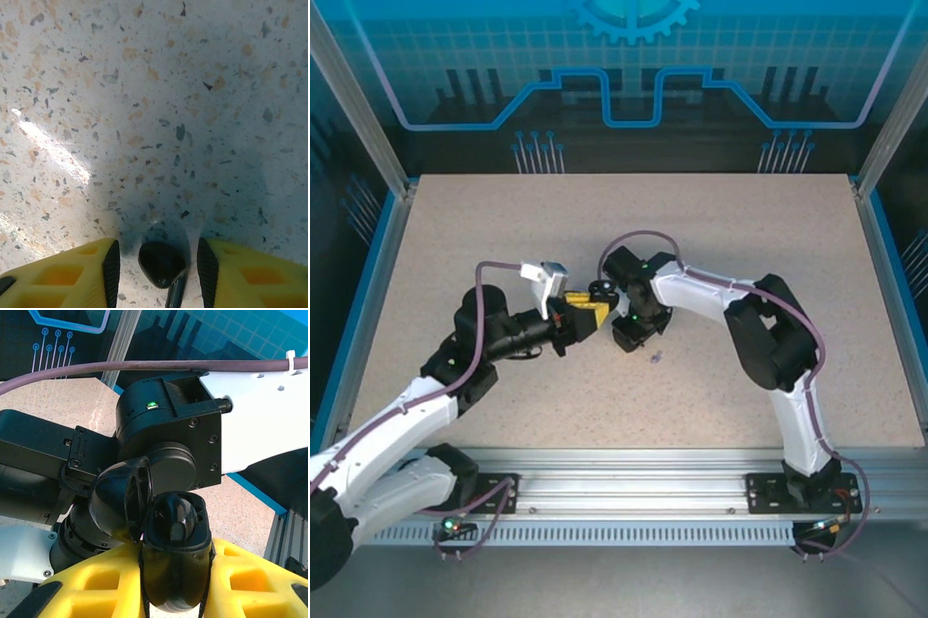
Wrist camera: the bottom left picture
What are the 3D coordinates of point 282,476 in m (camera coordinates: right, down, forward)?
(0.368, 0.036, 0.691)

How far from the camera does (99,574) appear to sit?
69mm

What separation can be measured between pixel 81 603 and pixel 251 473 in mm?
747

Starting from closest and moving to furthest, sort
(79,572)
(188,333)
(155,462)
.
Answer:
(79,572), (155,462), (188,333)

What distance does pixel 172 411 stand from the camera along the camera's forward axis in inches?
5.55

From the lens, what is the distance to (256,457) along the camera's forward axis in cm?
16.1

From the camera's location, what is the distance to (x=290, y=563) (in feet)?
1.65

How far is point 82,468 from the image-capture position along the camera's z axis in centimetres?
15.8

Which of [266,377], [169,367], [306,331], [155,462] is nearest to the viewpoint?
[155,462]

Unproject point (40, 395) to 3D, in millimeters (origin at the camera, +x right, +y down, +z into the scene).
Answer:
(-278, -167, 628)

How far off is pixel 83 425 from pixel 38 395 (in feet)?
0.46

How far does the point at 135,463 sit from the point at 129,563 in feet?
0.11

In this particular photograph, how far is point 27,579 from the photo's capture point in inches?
8.23

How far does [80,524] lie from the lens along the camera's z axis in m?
0.19

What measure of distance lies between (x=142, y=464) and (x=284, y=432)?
0.351 feet

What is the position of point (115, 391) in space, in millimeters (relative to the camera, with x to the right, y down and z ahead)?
(-136, -257, 891)

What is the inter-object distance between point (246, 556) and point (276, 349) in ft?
2.24

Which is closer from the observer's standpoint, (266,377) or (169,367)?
(266,377)

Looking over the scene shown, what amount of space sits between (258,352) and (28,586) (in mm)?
689

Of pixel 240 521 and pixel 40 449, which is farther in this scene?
pixel 240 521

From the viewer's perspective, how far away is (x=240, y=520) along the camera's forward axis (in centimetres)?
56.8

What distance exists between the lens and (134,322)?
77.5cm

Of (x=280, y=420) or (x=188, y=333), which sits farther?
(x=188, y=333)
